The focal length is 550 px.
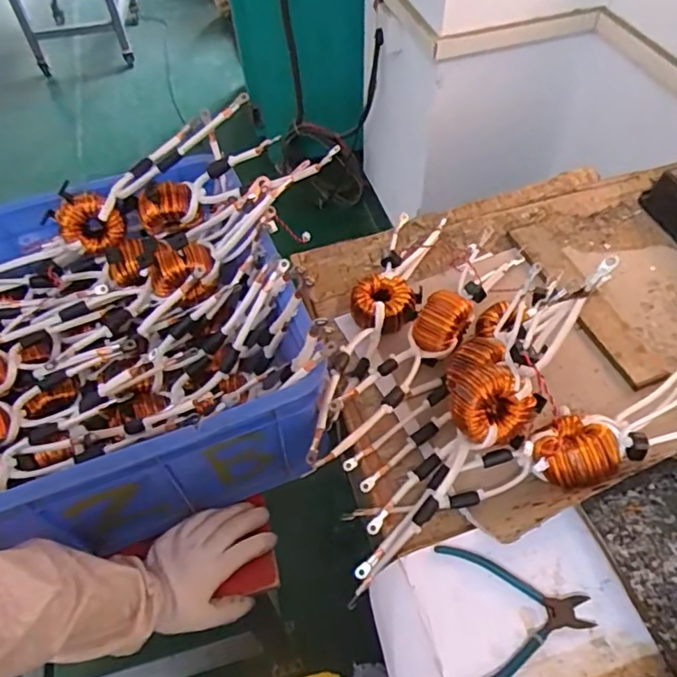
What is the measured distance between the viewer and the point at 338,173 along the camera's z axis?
1864mm

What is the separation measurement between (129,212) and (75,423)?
0.299 meters

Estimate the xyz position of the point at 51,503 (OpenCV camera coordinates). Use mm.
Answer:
(-265, 152, 506)

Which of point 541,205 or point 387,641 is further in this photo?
point 541,205

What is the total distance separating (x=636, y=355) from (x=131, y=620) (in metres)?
0.646

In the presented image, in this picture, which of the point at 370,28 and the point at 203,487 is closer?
the point at 203,487

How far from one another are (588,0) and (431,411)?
1003 millimetres

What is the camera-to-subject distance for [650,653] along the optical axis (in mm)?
487

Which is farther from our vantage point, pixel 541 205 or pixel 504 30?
pixel 504 30

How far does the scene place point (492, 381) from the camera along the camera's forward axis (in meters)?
0.553

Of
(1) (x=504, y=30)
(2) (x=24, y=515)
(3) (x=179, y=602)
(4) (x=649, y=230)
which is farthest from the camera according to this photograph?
(1) (x=504, y=30)

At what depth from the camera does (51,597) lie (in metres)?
0.432

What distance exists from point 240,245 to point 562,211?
0.514 meters

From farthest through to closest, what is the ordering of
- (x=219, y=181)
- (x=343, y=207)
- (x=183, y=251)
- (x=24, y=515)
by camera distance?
(x=343, y=207) > (x=219, y=181) > (x=183, y=251) > (x=24, y=515)

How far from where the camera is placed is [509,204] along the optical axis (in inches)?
33.60

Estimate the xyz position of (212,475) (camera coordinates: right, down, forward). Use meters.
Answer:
(-0.143, 0.155, 0.621)

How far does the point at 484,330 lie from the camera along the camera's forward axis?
2.211 ft

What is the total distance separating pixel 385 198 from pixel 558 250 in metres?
1.154

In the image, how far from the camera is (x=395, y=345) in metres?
0.747

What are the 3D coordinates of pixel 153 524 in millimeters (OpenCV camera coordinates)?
(-212, 213, 628)

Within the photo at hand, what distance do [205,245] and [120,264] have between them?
0.365 feet

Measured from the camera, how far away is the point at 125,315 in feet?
2.217

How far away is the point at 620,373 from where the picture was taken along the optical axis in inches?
26.67
